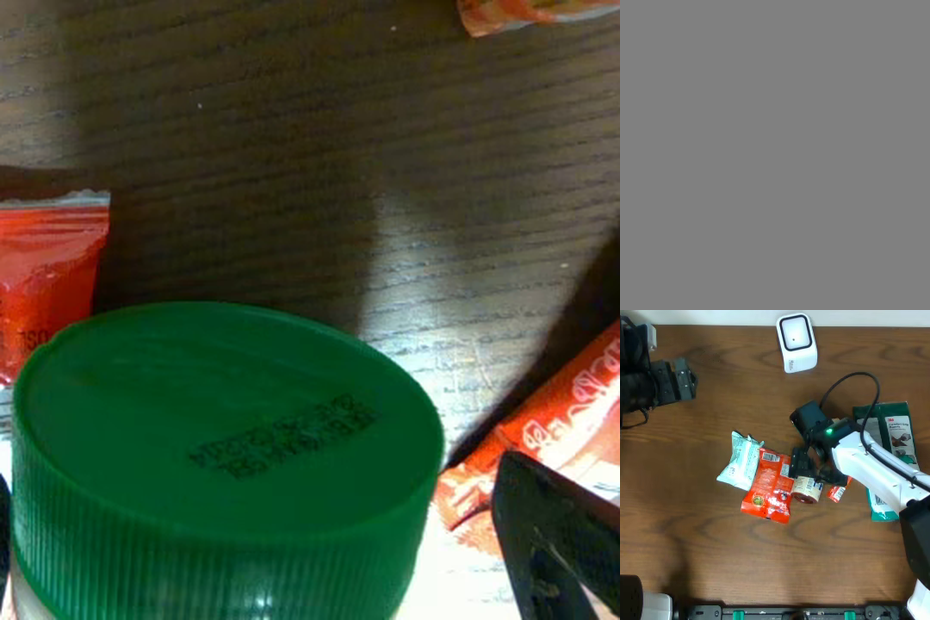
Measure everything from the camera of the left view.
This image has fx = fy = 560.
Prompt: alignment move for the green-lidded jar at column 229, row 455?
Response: left by 0.1 cm and up by 2.4 cm

